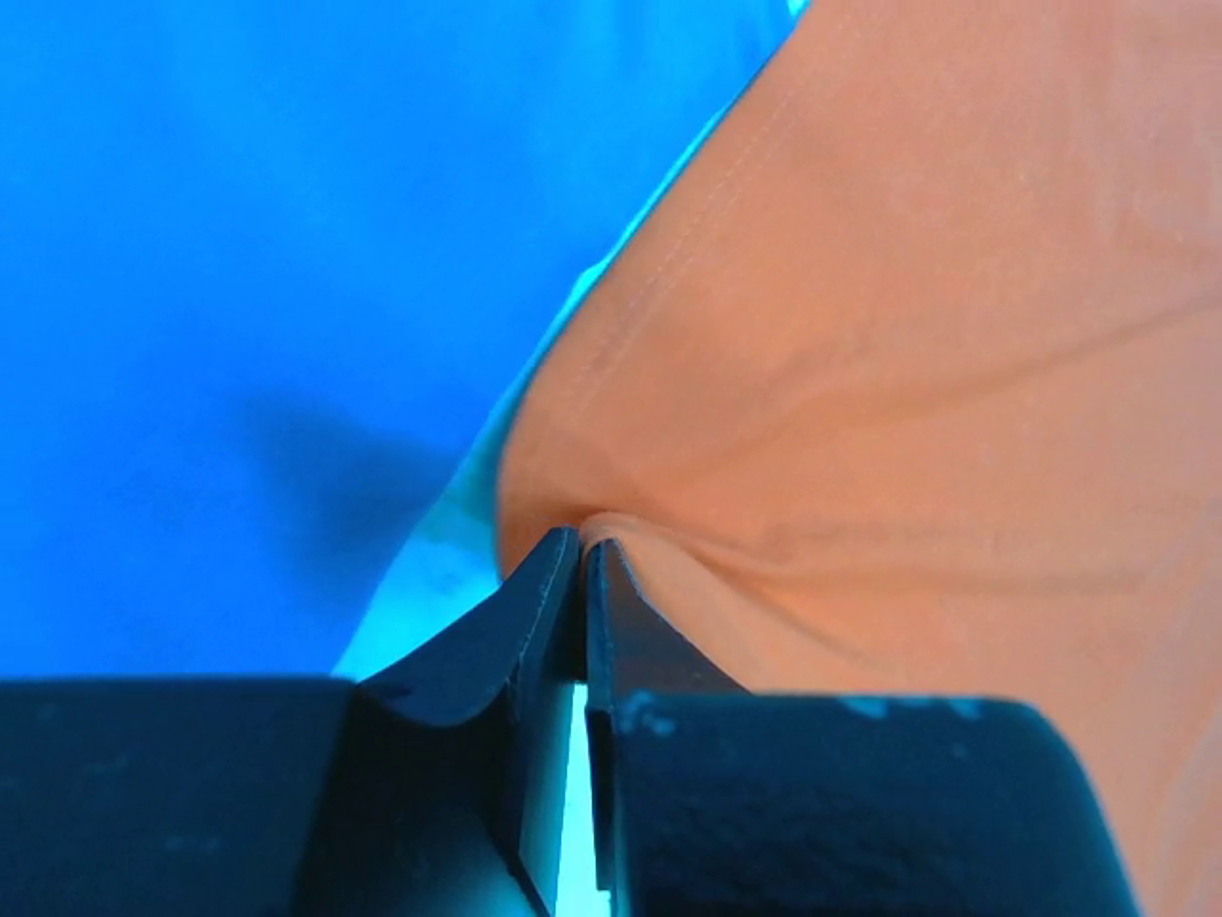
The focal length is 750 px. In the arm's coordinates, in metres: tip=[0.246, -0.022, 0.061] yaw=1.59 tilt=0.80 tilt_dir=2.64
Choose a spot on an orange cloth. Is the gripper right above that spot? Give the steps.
Orange cloth: pixel (884, 400)
Going straight down, the gripper lands at: (519, 508)
Gap right in the picture ≈ 0.124 m
Gap up in the picture ≈ 0.019 m
Picture right, in the arm's axes = (cos(yaw), sin(yaw)) = (cos(1.59), sin(1.59)) = (-0.019, 1.000)
Picture up, in the arm's axes = (-sin(yaw), cos(yaw)) = (-1.000, -0.019)
Move = gap right · picture right + gap up · picture up = 0.124 · (-0.019, 1.000) + 0.019 · (-1.000, -0.019) = (-0.021, 0.124) m
New position = tip + move = (0.246, -0.022) + (-0.021, 0.124) = (0.225, 0.102) m
Distance to move = √((-0.021)² + 0.124²) = 0.126 m
Lined up (within 0.02 m)? 0.126 ≥ 0.02, so no
